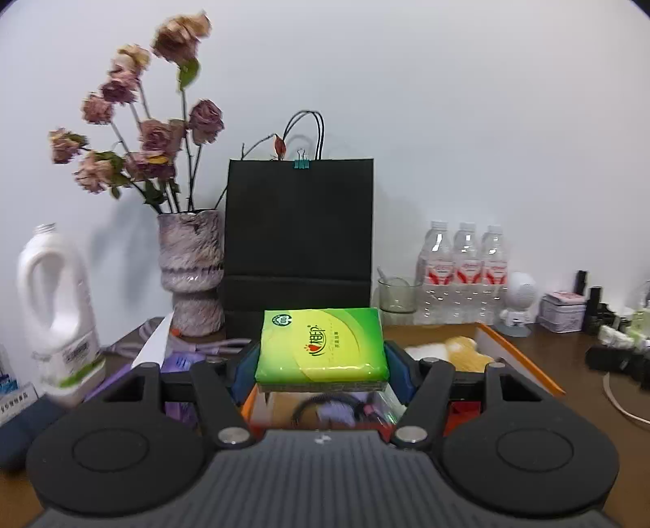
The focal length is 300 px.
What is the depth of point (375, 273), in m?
0.611
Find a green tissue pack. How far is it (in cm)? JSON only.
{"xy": [321, 343], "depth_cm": 14.1}
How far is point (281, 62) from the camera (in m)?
0.531
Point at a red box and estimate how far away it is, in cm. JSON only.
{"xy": [516, 358], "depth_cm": 33.0}
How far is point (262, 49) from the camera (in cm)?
52.4
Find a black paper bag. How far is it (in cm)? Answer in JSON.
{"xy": [299, 240], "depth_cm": 49.6}
